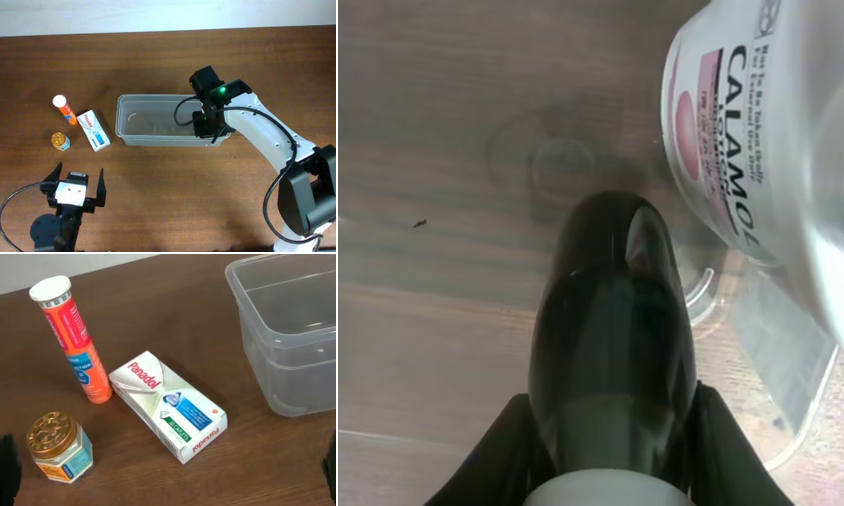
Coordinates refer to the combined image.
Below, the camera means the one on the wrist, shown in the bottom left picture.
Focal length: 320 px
Quick one: lateral offset from the jaws to the white cap at 50,288? [centimetres]
left 10 cm
Measured only along the gripper's pointing direction, how far away from the fingertips is the white cap at 50,288? [centimetres]
18 cm
How close are the fingertips to the gold lid at 59,447, distance-wise? [centimetres]
18 cm
The gripper tips — how far from the white Panadol box at 167,405? [centimetres]
19 cm
